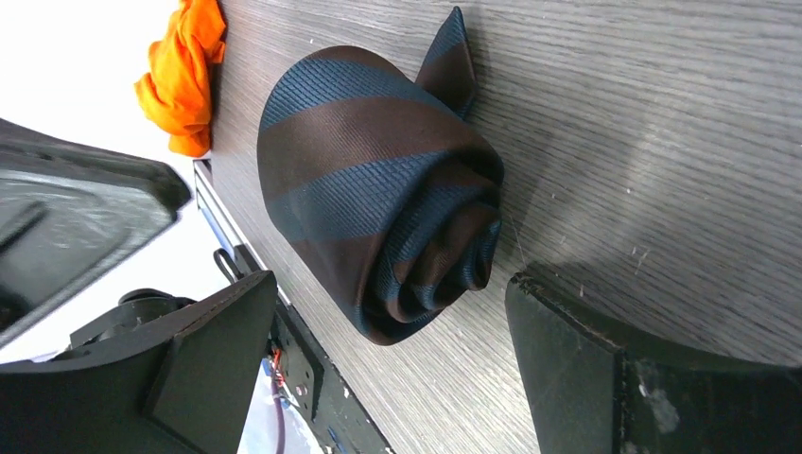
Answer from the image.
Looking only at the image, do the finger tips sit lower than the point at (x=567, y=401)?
no
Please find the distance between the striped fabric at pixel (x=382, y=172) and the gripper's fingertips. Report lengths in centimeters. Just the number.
6
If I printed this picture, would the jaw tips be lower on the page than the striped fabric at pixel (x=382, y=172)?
yes
